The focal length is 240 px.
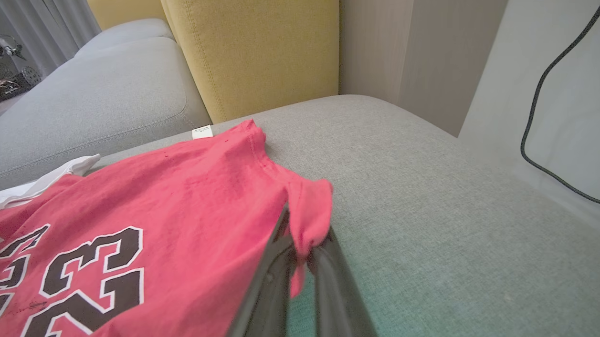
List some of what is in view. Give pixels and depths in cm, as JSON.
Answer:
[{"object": "yellow cushion", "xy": [252, 50], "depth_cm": 44.9}]

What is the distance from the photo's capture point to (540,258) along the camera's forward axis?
0.16 metres

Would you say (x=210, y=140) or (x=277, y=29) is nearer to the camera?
(x=210, y=140)

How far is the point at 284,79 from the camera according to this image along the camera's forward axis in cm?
50.4

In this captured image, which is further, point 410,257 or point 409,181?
point 409,181

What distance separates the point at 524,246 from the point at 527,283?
0.03m

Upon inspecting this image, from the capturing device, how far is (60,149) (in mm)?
448

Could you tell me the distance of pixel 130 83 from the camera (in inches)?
24.48

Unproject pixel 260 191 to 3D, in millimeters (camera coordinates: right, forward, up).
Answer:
(-36, 211, -21)

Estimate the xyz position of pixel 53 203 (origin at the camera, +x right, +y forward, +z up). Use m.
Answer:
(-0.226, 0.205, -0.031)

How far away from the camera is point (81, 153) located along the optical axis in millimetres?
457

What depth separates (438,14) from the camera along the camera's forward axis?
0.39 m

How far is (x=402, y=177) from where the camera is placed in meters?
0.24

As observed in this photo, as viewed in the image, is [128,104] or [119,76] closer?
[128,104]

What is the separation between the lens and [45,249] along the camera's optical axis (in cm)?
18.2

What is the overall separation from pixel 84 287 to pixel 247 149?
0.575ft

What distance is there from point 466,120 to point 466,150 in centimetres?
41.2

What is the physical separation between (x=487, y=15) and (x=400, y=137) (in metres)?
0.36
